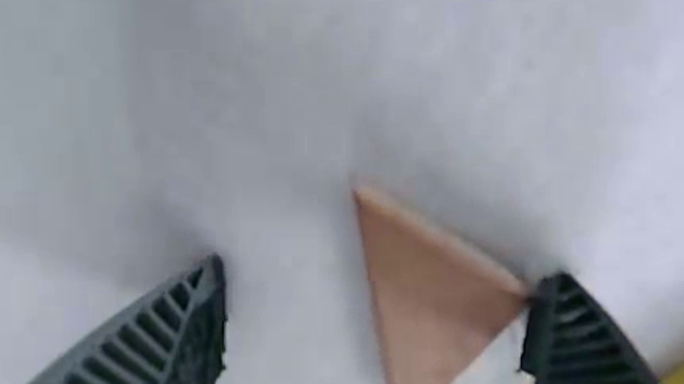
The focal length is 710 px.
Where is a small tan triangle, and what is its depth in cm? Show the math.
Pixel: (435, 303)
Endpoints: (372, 312), (525, 286)
Apparent size = √((525 − 372)² + (312 − 286)²) = 155 px
True size ≈ 2.4 cm
Depth = focal length × true size / apparent size = 710 × 2.4 / 155 = 11.0 cm
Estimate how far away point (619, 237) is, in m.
0.111
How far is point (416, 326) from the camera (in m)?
0.114
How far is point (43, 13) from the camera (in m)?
0.097
